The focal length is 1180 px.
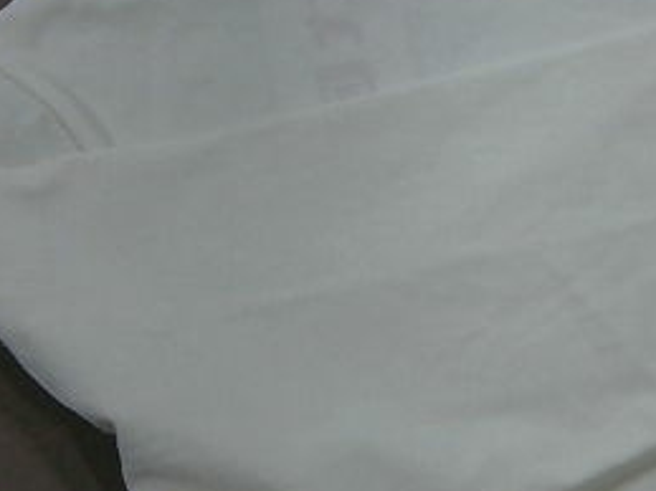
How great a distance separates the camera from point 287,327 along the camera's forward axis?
36.7cm

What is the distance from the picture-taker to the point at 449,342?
1.192 ft

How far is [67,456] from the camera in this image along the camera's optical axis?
1.172 ft

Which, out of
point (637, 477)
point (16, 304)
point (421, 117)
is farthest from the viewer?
point (421, 117)

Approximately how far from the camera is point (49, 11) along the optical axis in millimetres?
418

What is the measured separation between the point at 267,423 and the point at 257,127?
10.1 cm

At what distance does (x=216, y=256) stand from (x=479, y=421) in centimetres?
9.7

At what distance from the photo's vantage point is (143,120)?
1.309 feet

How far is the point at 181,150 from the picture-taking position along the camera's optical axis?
0.394 meters

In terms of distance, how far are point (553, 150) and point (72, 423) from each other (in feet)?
0.567

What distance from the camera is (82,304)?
0.370 meters

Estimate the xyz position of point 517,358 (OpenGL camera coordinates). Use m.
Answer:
(0.058, -0.035, -0.361)

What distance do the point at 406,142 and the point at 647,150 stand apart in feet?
0.269

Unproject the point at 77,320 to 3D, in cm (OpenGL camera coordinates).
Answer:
(-7.4, -2.2, -36.8)

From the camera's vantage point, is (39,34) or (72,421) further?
(39,34)

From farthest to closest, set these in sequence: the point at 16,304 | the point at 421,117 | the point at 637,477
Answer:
1. the point at 421,117
2. the point at 16,304
3. the point at 637,477

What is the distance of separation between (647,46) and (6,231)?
22.2cm

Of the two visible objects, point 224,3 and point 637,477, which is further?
point 224,3

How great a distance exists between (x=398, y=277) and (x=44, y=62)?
0.463 ft

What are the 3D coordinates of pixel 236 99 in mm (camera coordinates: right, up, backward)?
(-30, 49, -402)

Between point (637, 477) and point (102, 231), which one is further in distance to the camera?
point (102, 231)

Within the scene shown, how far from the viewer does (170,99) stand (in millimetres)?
402

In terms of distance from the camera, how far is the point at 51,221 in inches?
15.06
